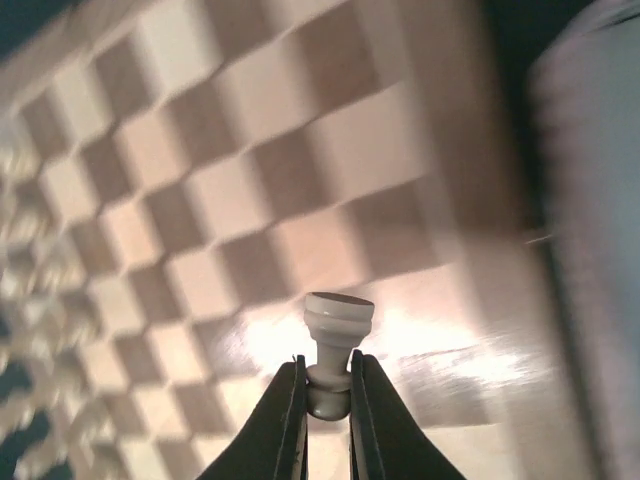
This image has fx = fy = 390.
Straight-line distance, the surface at (x=586, y=45) to the surface at (x=437, y=82) (inches)? Leave out the unit.
Answer: 1.6
The surface at (x=586, y=45) vs the surface at (x=548, y=353): is the first one farther from the camera?
Answer: nope
Which of the surface at (x=162, y=373) and the surface at (x=549, y=454) is at the greater distance from the camera?
Answer: surface at (x=162, y=373)
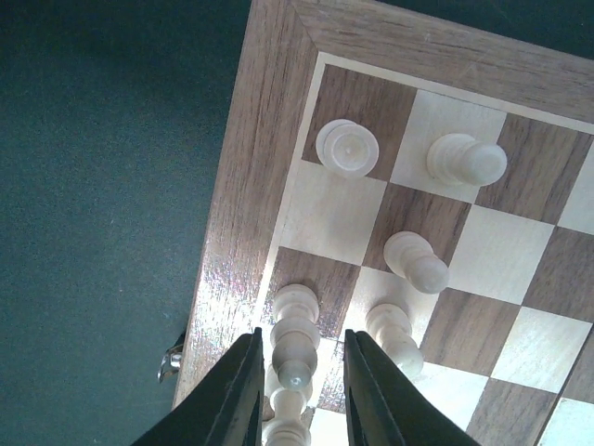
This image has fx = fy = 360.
Straight-line distance, the surface at (x=403, y=83) to the surface at (x=218, y=95) (inches)? Leave out the unit.
Answer: 2.7
The surface at (x=218, y=95) vs the surface at (x=483, y=90): is the first one farther from the camera?
Answer: yep
Which of the surface at (x=112, y=224) and the surface at (x=434, y=274) is at the greater distance from the camera?
Answer: surface at (x=112, y=224)
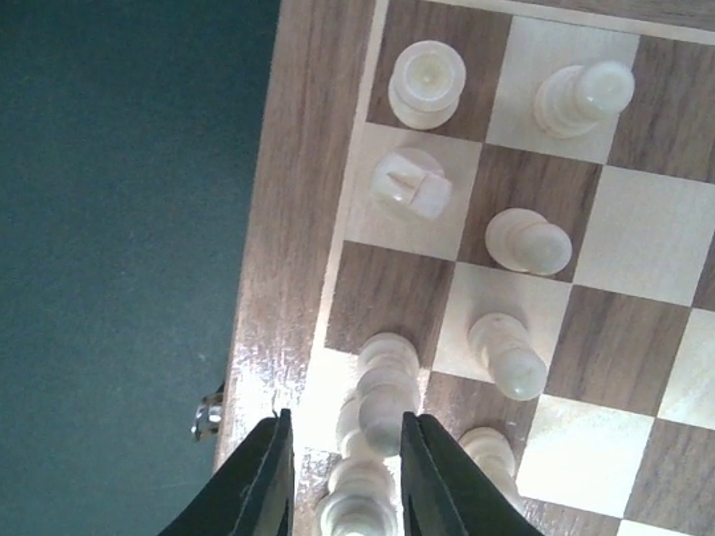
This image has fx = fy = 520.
Straight-line distance, the surface at (x=134, y=362) to the surface at (x=81, y=514) (inches)? Leave out the unit.
Answer: 2.5
The surface at (x=134, y=362) vs the surface at (x=488, y=8): is the first one farther from the camera?
Answer: yep
Which of the surface at (x=703, y=244) and the surface at (x=181, y=488) is at the greater distance from the camera?
Answer: surface at (x=181, y=488)
